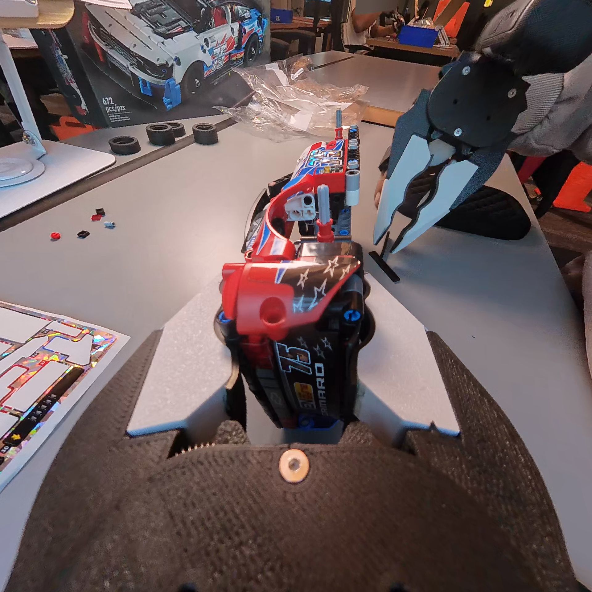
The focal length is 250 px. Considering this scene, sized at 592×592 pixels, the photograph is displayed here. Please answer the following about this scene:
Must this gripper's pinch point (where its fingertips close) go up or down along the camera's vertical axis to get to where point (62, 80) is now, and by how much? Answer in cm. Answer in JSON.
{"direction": "up", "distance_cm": 35.7}

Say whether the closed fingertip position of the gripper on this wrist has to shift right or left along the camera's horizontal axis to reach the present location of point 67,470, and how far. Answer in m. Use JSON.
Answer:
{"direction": "left", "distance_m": 0.048}

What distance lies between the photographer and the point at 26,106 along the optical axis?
0.331m

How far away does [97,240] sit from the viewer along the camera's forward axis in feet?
0.867

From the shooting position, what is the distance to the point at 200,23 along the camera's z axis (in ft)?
1.527

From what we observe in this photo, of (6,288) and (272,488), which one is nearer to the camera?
(272,488)

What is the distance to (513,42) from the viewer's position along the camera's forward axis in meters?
0.137

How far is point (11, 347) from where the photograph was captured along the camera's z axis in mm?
177

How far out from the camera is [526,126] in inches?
9.80

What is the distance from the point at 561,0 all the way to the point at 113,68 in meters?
0.596

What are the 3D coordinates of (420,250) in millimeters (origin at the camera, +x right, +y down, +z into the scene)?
(151, -55, 301)

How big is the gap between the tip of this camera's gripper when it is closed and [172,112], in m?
0.585

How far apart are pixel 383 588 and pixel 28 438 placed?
0.204m

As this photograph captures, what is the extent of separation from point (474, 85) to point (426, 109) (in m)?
0.035

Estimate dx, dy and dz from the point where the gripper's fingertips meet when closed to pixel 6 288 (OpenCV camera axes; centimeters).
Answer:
(-25.0, 0.8, 6.2)

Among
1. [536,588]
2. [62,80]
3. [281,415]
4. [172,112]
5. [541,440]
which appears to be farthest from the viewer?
[172,112]

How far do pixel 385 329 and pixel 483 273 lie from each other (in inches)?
10.41

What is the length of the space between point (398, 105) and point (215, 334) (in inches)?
31.85

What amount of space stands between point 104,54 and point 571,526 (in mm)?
764

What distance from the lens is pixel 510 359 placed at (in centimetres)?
20.9

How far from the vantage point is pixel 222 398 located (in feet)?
0.224

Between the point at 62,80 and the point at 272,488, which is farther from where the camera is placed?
the point at 62,80

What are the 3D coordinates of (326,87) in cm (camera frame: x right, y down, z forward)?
(7.3, -50.9, 60.7)

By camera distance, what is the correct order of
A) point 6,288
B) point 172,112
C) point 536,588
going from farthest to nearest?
point 172,112 → point 6,288 → point 536,588

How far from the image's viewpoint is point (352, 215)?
0.342m

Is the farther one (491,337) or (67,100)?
(67,100)

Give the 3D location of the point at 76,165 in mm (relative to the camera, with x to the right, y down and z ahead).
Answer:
(-319, -190, 361)
